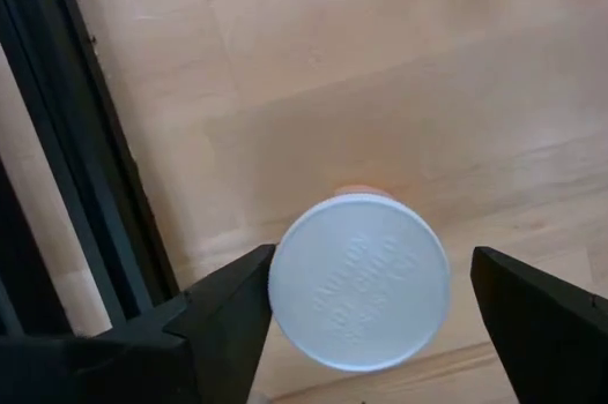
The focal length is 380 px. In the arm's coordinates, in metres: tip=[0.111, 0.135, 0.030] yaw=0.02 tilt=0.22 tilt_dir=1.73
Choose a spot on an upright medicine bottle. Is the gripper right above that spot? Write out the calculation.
Upright medicine bottle: pixel (358, 282)
Spot straight below the gripper: (382, 264)
Error right in the picture ≈ -0.007 m
Error up in the picture ≈ 0.001 m
Picture right, in the arm's axes = (cos(yaw), sin(yaw)) = (cos(0.02), sin(0.02)) = (1.000, 0.020)
Picture up, in the arm's axes = (-sin(yaw), cos(yaw)) = (-0.020, 1.000)
Move = error right × picture right + error up × picture up = -0.007 × (1.000, 0.020) + 0.001 × (-0.020, 1.000) = (-0.007, 0.001) m
Target = tip + move = (0.111, 0.135) + (-0.007, 0.001) = (0.104, 0.136) m
Length of the move = √((-0.007)² + 0.001²) = 0.007 m
Lined up (within 0.02 m)? 0.007 < 0.02, so yes
